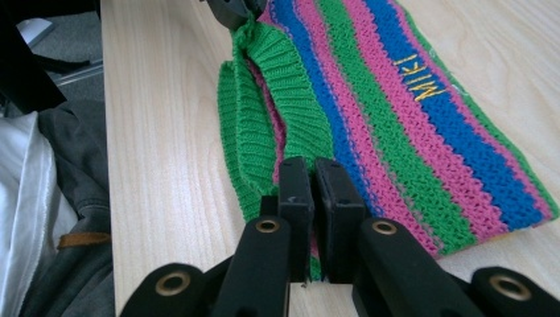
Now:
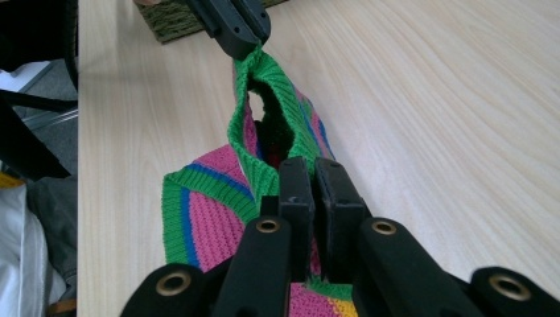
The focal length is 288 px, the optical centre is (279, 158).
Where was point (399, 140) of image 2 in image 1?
[519, 27]
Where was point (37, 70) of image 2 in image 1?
[38, 31]
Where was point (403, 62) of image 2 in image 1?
out of view
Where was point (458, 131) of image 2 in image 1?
out of view
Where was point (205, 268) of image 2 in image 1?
hidden
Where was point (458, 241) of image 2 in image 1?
out of view
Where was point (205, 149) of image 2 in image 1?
hidden
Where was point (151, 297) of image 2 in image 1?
on the gripper
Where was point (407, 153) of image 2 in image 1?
[533, 40]
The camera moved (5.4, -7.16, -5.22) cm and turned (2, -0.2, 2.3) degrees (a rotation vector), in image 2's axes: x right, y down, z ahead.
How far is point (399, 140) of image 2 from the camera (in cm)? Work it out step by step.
In image 1: (519, 27)
Lens distortion: small
Without the rotation = (519, 27) rotated by (-2, 0.2, -2.3) degrees = (512, 29)
Parallax in x = 512 − 399 = 113 px
Pixels from centre = 512 − 279 = 233 px
Depth = (focal length × move right − pixels from centre × move ahead) ÷ parallax = (288 × 5.4 − 233 × (-5.22)) ÷ 113 = (1555.2 − (-1216.26)) ÷ 113 = 2771.46 ÷ 113 = 24.5 cm
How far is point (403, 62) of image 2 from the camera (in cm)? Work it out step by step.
In image 1: out of view, so can't triangulate
Estimated depth ≈ 28.5 cm
